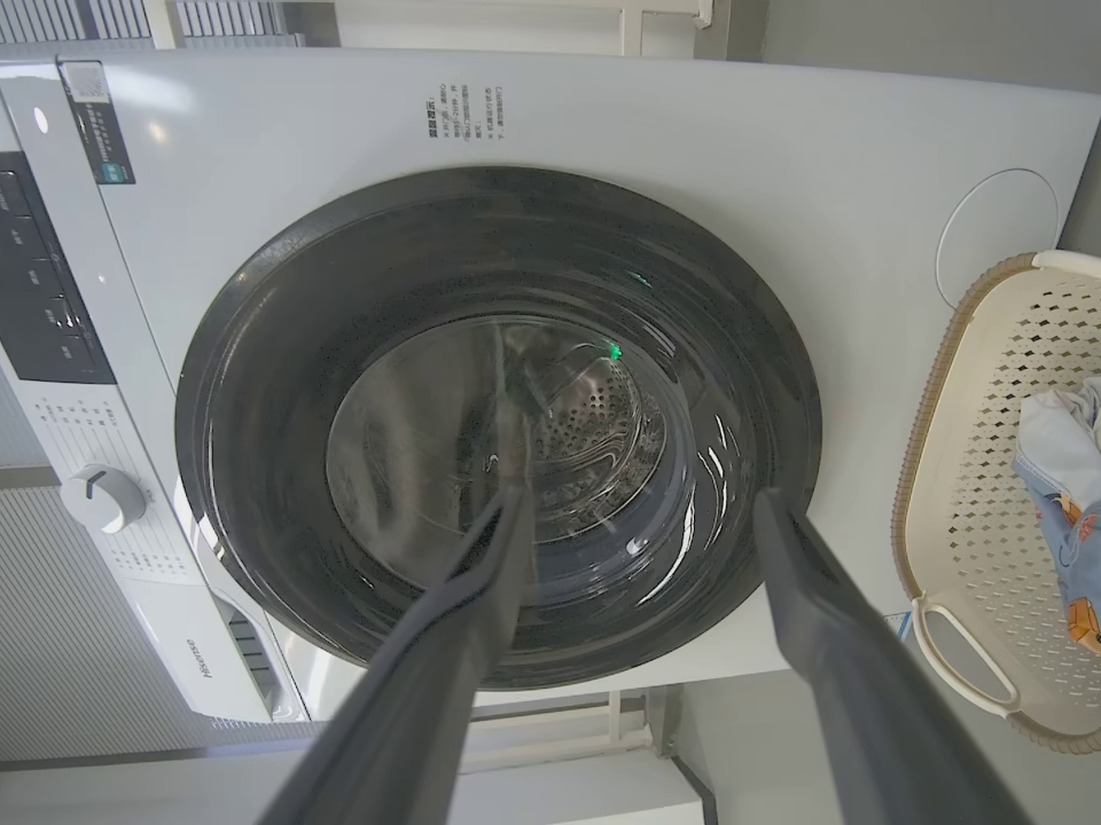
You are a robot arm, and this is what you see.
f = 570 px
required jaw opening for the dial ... 5 cm.
